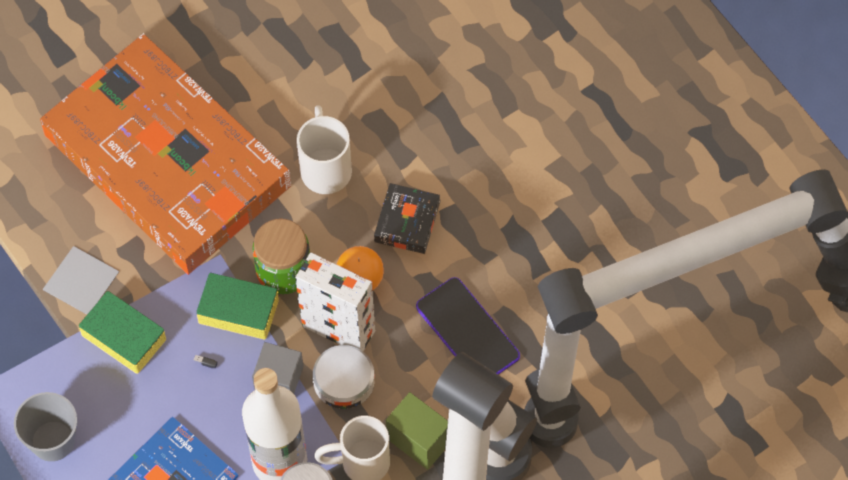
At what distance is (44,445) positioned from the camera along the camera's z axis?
3.819 m

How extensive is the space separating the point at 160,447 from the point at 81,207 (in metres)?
0.394

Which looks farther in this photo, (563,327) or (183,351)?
(183,351)

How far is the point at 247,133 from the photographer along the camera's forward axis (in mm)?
3961

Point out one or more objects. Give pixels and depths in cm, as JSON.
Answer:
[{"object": "cup", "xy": [46, 425], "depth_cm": 383.1}, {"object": "mug", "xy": [360, 449], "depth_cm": 381.0}]

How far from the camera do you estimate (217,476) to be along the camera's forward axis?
3791mm

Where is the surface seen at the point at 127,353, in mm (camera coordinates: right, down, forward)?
(-412, 158, 3839)

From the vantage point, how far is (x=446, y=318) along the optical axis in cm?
388.6

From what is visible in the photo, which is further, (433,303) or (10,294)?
(10,294)

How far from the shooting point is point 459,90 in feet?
13.279

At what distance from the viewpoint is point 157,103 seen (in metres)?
3.983

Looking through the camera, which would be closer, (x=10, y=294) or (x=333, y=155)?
(x=333, y=155)

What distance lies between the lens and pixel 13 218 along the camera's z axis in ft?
13.025

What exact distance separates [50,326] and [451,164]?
107.8 centimetres

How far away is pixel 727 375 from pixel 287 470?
0.639 m

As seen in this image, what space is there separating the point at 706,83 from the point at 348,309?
0.682 m

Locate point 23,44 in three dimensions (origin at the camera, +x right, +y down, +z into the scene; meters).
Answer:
(-0.593, -0.290, 4.090)

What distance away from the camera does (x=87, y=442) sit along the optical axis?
12.546ft
